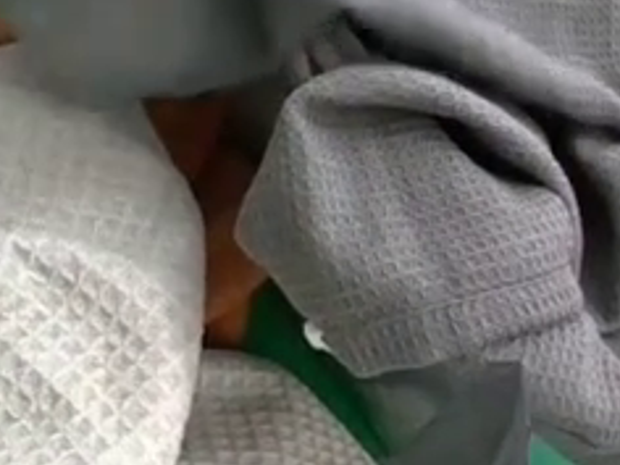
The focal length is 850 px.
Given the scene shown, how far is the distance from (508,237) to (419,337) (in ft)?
0.12

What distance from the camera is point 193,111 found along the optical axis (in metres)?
0.33

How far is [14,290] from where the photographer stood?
0.876 feet

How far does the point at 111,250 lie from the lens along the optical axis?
10.92 inches

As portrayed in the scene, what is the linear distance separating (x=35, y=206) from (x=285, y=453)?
0.11 meters

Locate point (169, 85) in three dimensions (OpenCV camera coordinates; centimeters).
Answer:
(-4.1, -4.5, 28.0)

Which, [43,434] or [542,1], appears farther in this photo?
[542,1]

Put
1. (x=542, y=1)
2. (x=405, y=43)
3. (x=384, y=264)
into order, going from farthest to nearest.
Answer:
(x=542, y=1) > (x=405, y=43) > (x=384, y=264)

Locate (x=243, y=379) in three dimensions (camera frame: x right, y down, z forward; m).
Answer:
(-0.022, 0.053, 0.319)

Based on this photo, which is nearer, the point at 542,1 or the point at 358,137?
the point at 358,137

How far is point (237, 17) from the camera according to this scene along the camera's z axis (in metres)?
0.26

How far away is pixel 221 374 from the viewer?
12.44 inches

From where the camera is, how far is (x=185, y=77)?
0.900 ft

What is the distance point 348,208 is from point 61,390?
10.1cm

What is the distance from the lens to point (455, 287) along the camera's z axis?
0.21 meters

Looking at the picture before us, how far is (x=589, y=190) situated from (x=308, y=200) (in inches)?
4.11

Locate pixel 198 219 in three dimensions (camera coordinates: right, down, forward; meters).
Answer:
(-0.034, -0.004, 0.294)

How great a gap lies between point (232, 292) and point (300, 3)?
0.400 feet

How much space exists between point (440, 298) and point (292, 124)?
0.06 metres

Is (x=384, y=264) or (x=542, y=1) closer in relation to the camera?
(x=384, y=264)

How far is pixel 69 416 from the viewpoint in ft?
0.84

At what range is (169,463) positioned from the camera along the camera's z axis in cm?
25.1

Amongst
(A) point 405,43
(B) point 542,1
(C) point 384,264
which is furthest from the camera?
(B) point 542,1
